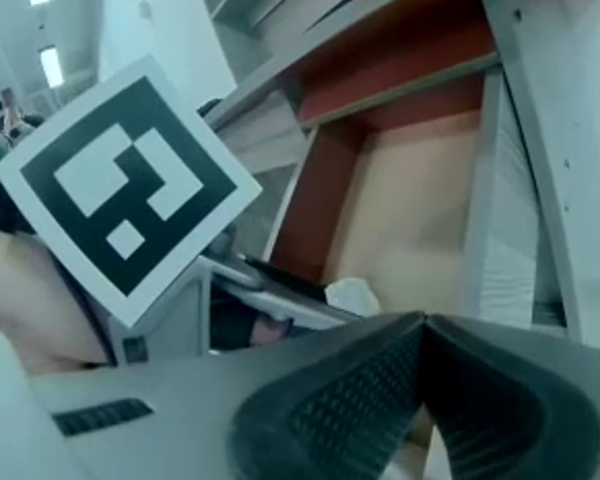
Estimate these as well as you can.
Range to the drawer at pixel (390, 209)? Approx. 25.7 centimetres.
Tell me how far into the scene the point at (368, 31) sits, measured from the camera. Approx. 15.6 centimetres.
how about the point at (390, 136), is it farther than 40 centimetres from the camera No.
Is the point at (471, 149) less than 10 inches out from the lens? Yes.
